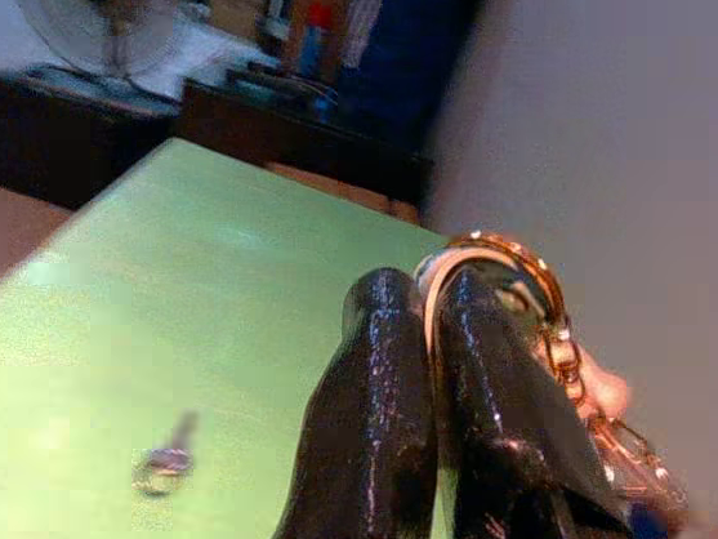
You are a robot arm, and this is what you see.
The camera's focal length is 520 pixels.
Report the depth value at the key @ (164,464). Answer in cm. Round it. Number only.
32

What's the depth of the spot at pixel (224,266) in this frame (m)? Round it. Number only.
0.51

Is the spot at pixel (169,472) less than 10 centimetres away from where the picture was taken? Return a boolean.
False

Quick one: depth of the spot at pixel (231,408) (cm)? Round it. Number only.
37

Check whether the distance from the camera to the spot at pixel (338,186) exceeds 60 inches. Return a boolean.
False

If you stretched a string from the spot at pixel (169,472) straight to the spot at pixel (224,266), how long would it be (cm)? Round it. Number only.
23

